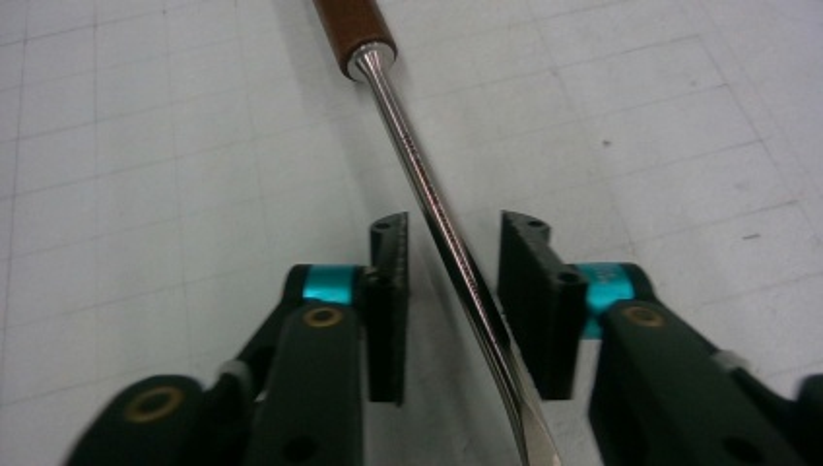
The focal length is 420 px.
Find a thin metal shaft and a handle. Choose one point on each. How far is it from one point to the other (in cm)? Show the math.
Thin metal shaft: pixel (536, 445), depth ≈ 8.4 cm
Handle: pixel (356, 28), depth ≈ 11.7 cm
Difference in the image plane ≈ 10.8 cm
Depth difference = 11.7 − 8.4 = 3.3 cm
Straight-line distance = √(difference in the image plane² + depth difference²) = √(10.8² + 3.3²) = 11.3 cm
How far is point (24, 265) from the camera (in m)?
0.116
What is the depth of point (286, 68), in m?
0.133
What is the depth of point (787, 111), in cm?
12.0
